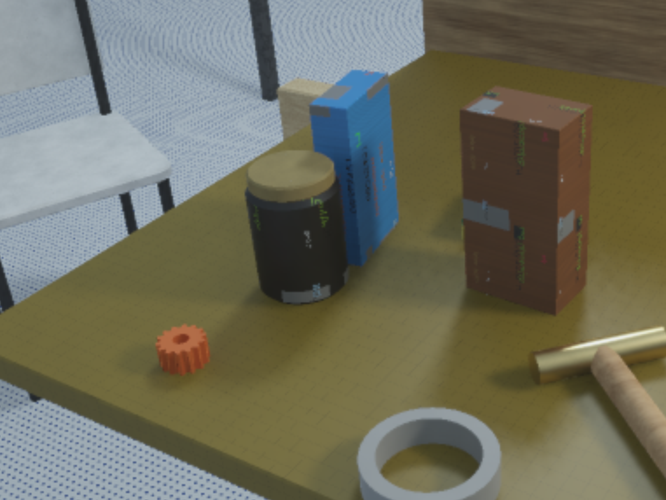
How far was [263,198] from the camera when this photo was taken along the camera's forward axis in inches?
34.69

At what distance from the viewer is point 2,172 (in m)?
2.29

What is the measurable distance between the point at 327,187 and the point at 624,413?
0.32 metres

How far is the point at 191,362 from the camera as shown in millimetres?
852

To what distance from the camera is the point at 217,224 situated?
3.540 ft

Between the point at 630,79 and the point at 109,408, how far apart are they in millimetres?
825

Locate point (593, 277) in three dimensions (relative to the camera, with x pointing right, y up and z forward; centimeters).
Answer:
(24.0, -2.5, 92.1)

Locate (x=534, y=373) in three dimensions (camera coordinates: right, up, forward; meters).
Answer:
(0.159, -0.098, 0.796)

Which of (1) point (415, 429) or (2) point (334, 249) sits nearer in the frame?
(1) point (415, 429)

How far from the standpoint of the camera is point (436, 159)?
1.16 metres

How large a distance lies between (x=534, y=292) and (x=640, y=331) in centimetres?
10.9

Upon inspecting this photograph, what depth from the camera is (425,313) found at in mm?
898

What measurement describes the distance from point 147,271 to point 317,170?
22.4cm

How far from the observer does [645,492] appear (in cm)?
68.4

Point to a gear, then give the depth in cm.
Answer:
(182, 350), 84.8 cm

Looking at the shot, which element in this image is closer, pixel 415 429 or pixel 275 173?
pixel 415 429

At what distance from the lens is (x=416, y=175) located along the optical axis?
3.721 ft

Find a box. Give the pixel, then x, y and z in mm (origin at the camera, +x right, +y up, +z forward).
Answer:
(527,196), at (161, 44, 834)
